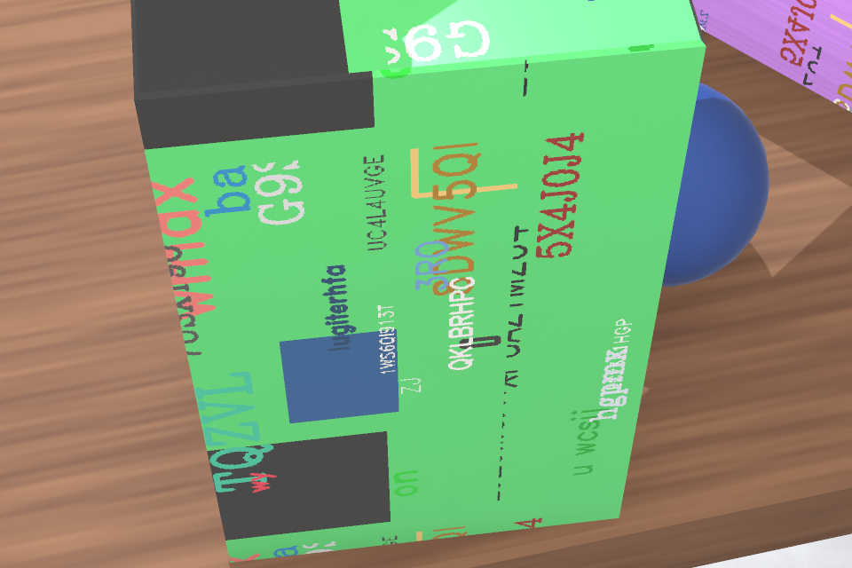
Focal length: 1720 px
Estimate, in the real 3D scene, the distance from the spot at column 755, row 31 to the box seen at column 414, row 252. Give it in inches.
~8.2 inches.
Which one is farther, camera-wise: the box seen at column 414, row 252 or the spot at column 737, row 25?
The spot at column 737, row 25.
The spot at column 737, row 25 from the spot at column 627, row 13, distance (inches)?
~8.6 inches.
